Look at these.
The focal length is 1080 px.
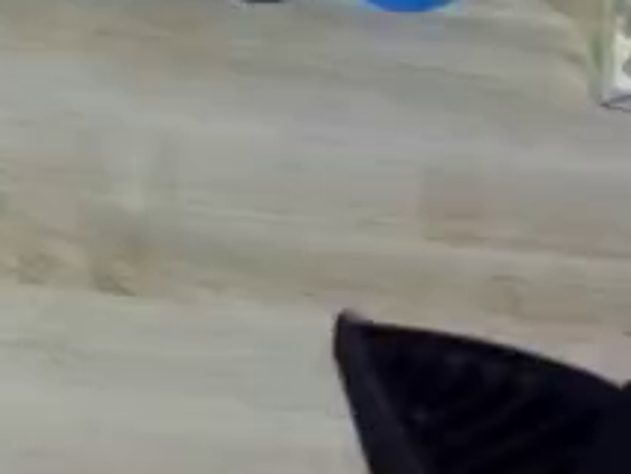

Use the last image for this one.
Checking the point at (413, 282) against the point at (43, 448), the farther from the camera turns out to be the point at (413, 282).
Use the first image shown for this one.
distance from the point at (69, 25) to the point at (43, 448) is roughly 22 cm
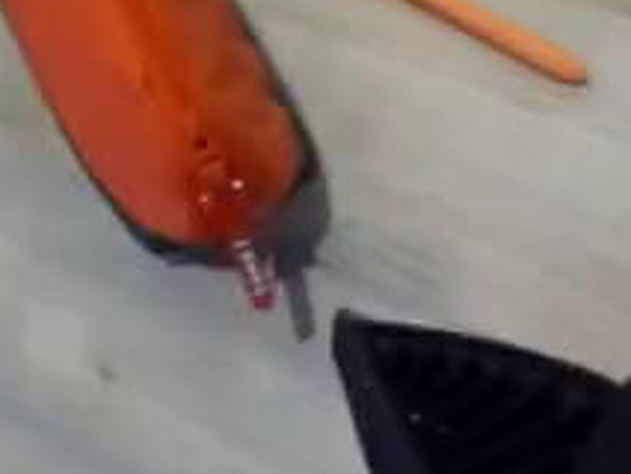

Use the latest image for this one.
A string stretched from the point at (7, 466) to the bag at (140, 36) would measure 18 cm.
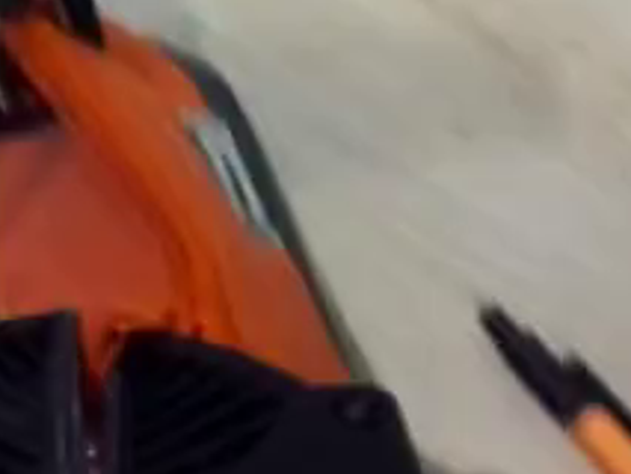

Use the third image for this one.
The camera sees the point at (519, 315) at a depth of 30 cm.
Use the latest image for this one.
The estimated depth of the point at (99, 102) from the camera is 23 cm.
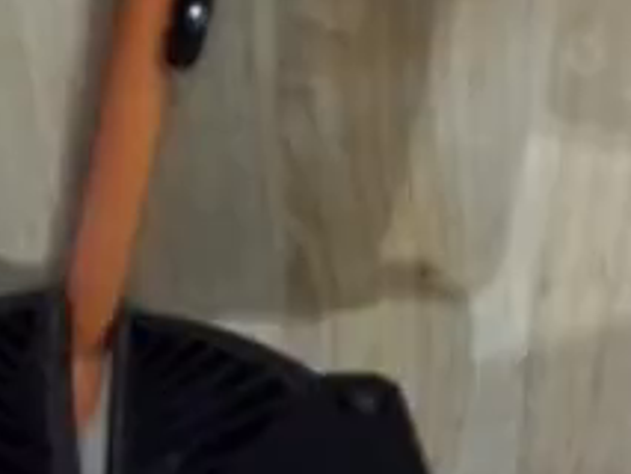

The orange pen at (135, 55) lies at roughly 19 cm from the camera.
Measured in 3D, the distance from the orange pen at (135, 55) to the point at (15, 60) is 2 cm.
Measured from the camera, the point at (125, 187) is 19 cm away.
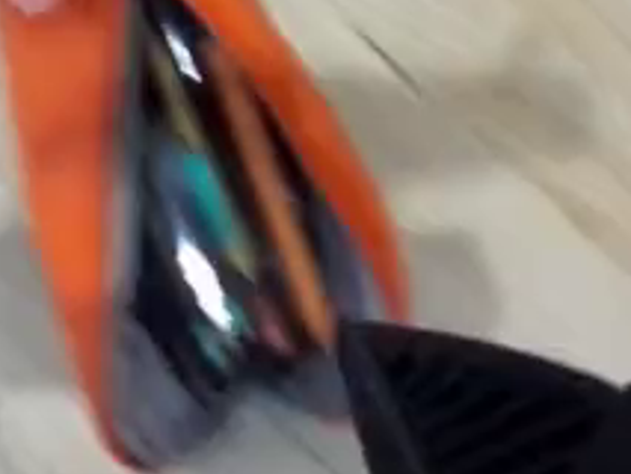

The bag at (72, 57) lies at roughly 34 cm from the camera.
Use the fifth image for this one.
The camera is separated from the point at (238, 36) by 34 cm.
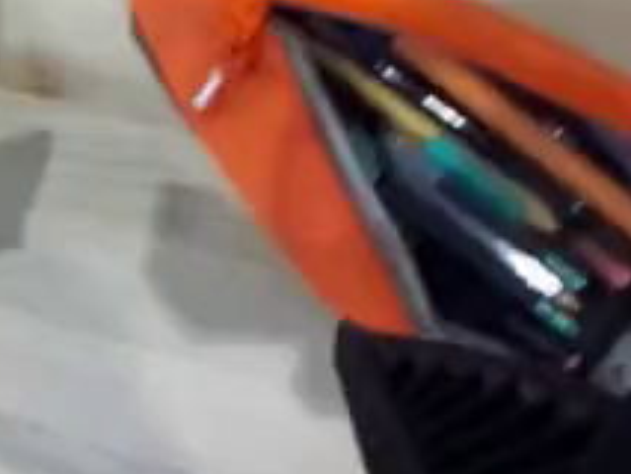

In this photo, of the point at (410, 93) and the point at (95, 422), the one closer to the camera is the point at (410, 93).
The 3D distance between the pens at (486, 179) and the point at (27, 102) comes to 18 cm.
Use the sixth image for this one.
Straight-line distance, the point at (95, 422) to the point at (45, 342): 4 cm.
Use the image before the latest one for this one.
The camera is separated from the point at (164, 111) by 38 cm.
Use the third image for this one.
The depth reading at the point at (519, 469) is 28 cm.
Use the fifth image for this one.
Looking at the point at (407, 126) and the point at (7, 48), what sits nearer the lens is the point at (7, 48).
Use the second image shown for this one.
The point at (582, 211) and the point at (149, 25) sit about 17 cm from each other.
